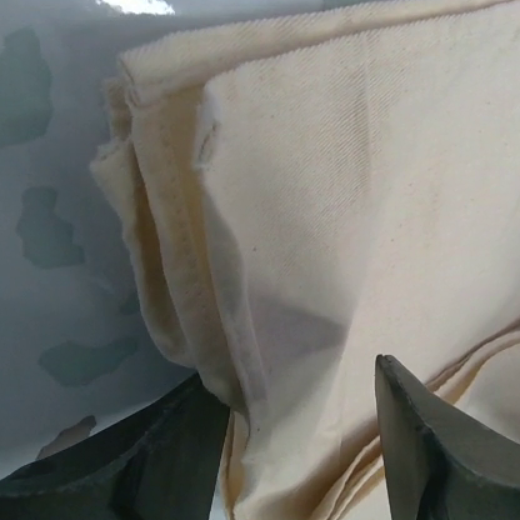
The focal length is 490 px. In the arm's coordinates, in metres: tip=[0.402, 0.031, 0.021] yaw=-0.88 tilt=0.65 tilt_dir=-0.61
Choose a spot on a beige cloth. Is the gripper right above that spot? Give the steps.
Beige cloth: at (385, 188)
Going straight down, the gripper lands at: (296, 356)
Offset right in the picture ≈ 0.035 m
Offset up in the picture ≈ 0.044 m
Picture right, in the arm's axes = (cos(yaw), sin(yaw)) = (cos(-0.88), sin(-0.88)) = (0.637, -0.771)
Picture up, in the arm's axes = (-sin(yaw), cos(yaw)) = (0.771, 0.637)
Move = offset right * picture right + offset up * picture up = 0.035 * (0.637, -0.771) + 0.044 * (0.771, 0.637) = (0.056, 0.001) m
Target = tip + move = (0.402, 0.031) + (0.056, 0.001) = (0.458, 0.032) m
Distance to move = sqrt(0.056^2 + 0.001^2) = 0.056 m
Lined up (within 0.02 m)? 0.056 >= 0.02, so no
